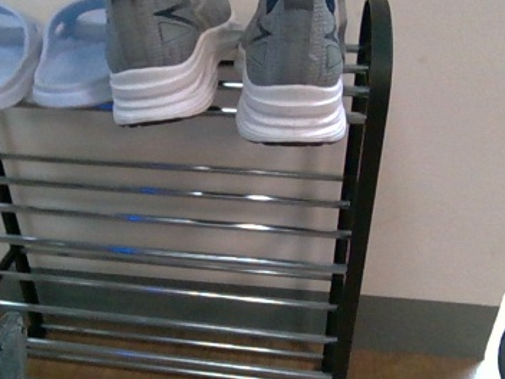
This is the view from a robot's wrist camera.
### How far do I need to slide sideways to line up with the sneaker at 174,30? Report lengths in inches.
Left 1.8 inches

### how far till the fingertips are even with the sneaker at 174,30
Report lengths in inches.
16.0 inches

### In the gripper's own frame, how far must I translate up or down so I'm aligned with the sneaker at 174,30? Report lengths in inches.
Down 1.6 inches

